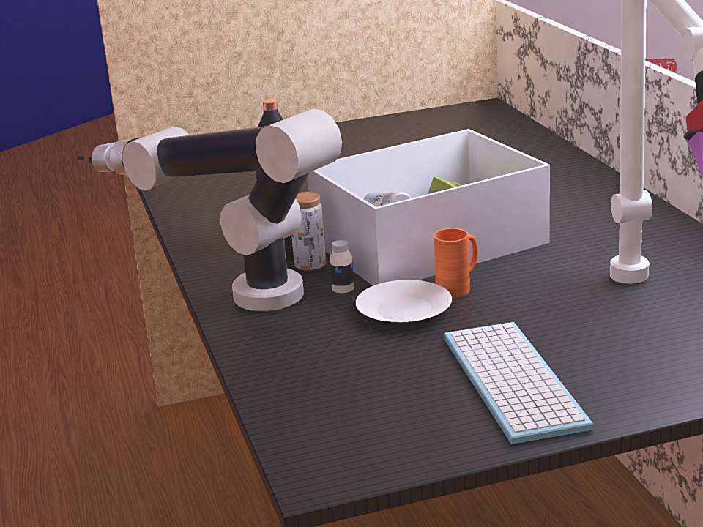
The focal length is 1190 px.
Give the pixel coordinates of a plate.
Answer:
(403,301)

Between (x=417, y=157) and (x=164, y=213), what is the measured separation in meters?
0.610

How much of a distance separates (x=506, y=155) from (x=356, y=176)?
0.320 meters

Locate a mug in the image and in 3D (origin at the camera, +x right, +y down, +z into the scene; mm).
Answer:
(454,260), at (192, -6, 2225)

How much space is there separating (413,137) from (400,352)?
119.7 cm

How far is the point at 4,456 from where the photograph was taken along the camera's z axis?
3.300 metres

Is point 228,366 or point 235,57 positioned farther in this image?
point 235,57

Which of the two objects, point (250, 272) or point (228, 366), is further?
point (250, 272)

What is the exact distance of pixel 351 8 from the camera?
10.556 ft

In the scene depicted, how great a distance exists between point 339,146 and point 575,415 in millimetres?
640

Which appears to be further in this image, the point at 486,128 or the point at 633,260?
the point at 486,128

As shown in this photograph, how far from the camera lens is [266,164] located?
209.2 cm

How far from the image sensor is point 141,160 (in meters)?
2.396

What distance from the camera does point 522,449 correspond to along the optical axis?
5.807 feet

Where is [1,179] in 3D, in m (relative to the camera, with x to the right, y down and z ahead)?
(-1.603, -0.384, 5.473)

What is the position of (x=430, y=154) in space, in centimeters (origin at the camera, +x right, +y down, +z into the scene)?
(17.2, -23.9, 260.8)

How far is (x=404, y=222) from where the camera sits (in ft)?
7.467

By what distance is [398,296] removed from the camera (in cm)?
226.3

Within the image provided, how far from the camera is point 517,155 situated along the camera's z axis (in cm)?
248.1
